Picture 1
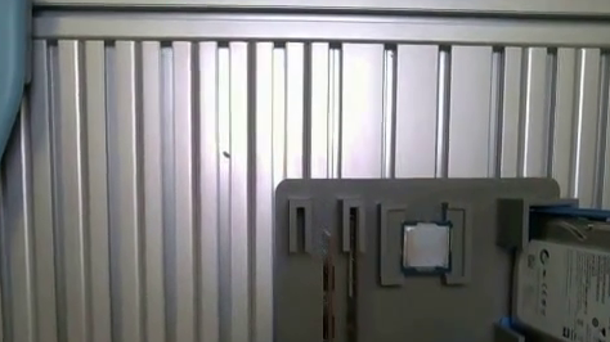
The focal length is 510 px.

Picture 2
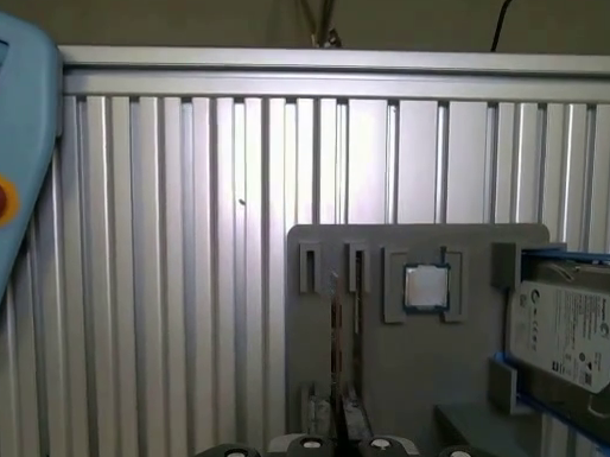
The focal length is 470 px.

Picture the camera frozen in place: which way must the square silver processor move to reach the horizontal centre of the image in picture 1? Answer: left
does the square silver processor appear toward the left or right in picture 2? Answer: right
